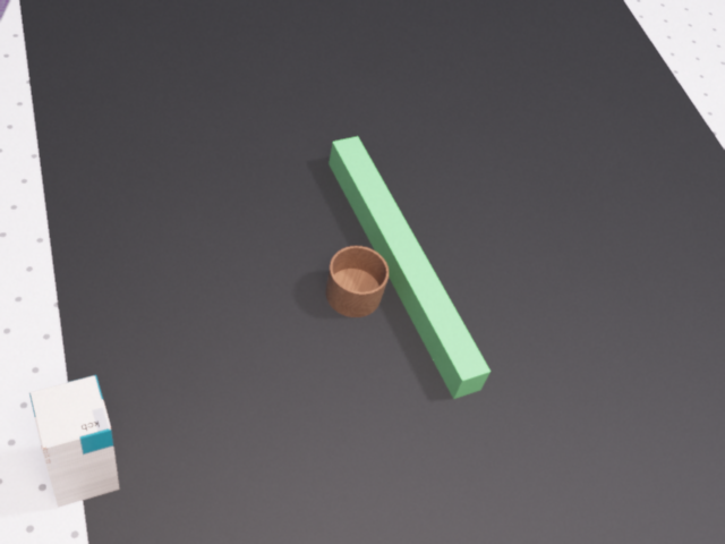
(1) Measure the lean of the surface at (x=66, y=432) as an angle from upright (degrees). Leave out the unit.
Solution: 90
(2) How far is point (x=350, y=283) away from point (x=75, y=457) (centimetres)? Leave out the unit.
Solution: 18.6
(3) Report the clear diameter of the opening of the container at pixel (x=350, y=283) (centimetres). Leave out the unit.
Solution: 3.0
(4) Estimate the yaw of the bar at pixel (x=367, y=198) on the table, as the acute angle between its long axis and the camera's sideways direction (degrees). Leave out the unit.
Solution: 66
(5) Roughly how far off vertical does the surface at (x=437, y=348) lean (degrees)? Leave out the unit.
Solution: 1
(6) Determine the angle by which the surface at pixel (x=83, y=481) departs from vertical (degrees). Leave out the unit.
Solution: 0
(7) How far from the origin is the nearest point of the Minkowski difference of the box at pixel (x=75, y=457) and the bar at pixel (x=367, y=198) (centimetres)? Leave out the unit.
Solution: 17.4
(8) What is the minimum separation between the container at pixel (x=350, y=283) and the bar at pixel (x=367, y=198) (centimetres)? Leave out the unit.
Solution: 0.9
